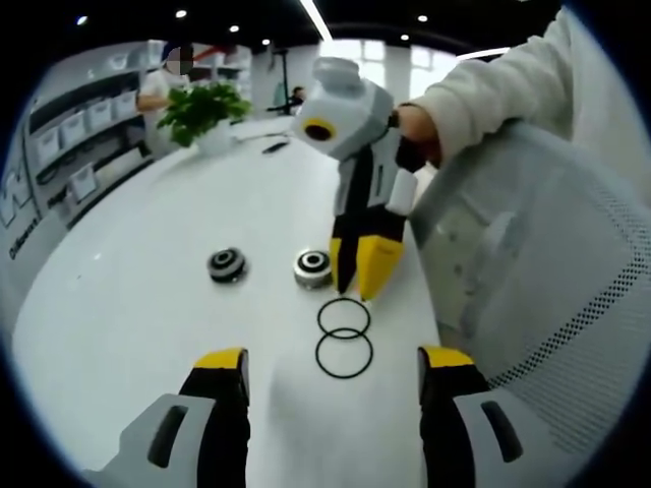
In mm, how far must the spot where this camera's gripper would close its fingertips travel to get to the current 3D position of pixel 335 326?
57

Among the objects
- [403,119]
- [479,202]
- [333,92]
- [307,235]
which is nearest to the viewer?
[333,92]

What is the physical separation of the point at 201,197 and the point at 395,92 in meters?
5.293

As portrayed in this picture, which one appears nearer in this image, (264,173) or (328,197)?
(328,197)

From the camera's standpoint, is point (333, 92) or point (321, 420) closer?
point (321, 420)

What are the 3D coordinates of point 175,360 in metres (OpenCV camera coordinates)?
(-0.137, 0.098, 0.136)

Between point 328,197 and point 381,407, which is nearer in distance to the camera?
point 381,407

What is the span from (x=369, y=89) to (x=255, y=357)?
0.231m

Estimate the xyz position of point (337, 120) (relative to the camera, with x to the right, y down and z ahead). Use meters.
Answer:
(0.005, -0.099, 0.144)

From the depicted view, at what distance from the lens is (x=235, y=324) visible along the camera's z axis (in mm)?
171

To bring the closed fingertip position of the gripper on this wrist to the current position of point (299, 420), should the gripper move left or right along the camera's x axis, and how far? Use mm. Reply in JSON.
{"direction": "left", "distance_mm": 25}

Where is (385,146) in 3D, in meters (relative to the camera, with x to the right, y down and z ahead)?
(0.042, -0.080, 0.151)

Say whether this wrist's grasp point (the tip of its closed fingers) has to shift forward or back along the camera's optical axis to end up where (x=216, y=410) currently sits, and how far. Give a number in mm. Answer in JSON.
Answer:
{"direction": "back", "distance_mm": 63}

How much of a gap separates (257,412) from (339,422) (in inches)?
2.26

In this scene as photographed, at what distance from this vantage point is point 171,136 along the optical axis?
544 millimetres

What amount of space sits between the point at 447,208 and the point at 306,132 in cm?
19.8

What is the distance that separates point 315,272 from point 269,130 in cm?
104.4

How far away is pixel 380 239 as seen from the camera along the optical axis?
0.145 m

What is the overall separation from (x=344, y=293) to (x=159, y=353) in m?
0.193

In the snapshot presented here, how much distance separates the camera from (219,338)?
0.524 ft

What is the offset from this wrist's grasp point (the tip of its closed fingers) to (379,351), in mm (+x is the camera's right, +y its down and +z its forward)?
(35, 21, 38)

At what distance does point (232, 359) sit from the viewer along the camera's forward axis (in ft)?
0.294

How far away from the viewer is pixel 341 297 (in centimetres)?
19.6

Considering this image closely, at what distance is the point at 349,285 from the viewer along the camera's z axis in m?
0.206

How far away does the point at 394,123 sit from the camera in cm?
15.9

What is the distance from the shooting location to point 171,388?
0.376 ft

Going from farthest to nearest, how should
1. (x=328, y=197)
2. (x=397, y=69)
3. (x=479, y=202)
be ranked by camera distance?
(x=397, y=69)
(x=328, y=197)
(x=479, y=202)
